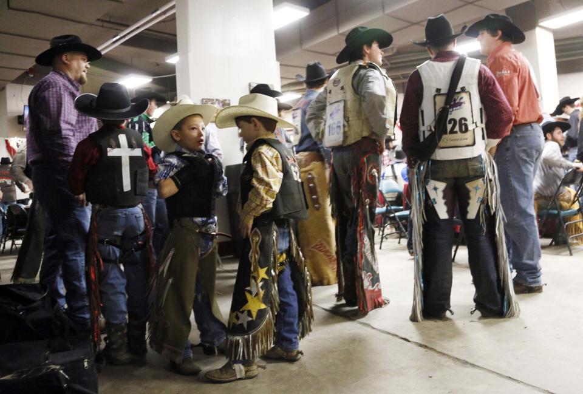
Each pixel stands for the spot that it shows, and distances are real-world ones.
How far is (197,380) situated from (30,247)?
2456 millimetres

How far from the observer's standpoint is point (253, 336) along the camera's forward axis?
2113 mm

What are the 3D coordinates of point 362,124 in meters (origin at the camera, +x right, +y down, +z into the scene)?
(0.46, -0.47, 3.00)

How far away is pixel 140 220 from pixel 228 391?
0.99 metres

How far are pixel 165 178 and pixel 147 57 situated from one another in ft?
30.0

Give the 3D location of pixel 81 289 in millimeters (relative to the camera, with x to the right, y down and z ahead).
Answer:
(-1261, 553, 2793)

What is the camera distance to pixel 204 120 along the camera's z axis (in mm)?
2518

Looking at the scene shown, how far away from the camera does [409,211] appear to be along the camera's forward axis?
5820mm

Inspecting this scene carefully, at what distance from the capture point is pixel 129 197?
2369 mm

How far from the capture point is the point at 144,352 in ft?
7.83

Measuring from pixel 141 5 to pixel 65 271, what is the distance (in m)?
6.43

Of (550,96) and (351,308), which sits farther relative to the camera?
(550,96)

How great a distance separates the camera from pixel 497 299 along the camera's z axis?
2719 mm

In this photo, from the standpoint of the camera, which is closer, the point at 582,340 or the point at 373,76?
the point at 582,340

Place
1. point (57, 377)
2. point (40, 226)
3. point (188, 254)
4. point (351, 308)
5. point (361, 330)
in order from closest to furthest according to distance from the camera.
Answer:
point (57, 377) → point (188, 254) → point (361, 330) → point (351, 308) → point (40, 226)

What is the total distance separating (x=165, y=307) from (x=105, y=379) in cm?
43

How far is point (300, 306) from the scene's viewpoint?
7.88ft

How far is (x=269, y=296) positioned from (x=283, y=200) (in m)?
0.46

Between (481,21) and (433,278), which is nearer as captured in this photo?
(433,278)

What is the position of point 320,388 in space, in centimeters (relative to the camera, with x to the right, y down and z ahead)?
(12, 80, 194)

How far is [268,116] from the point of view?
7.37 ft

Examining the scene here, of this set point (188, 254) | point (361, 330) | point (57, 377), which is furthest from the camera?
point (361, 330)

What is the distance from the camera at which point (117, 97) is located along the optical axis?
7.92ft
